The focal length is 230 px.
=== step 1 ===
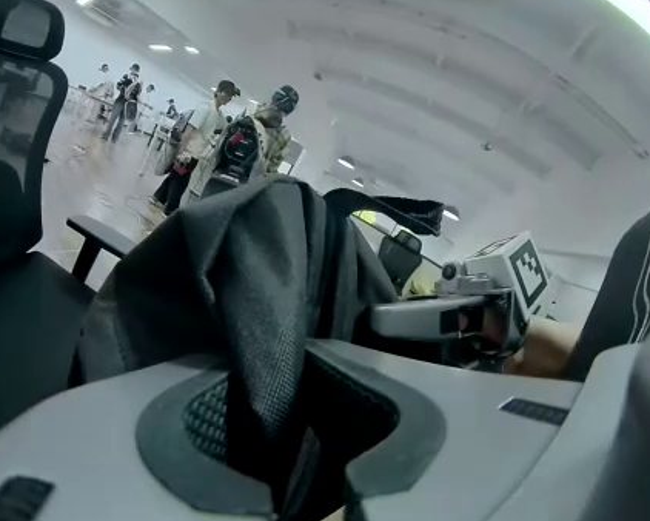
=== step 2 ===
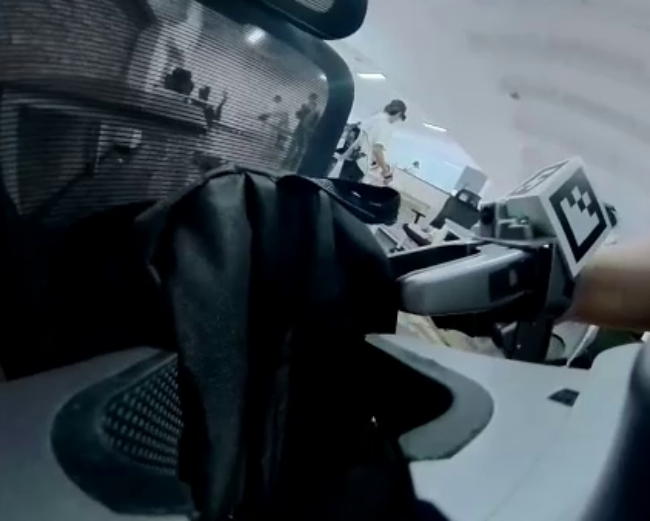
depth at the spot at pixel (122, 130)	14.0cm
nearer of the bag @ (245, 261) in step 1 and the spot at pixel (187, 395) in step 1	the spot at pixel (187, 395) in step 1
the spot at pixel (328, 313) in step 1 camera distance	12.8cm
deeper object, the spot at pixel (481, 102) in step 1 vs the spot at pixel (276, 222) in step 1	the spot at pixel (481, 102) in step 1
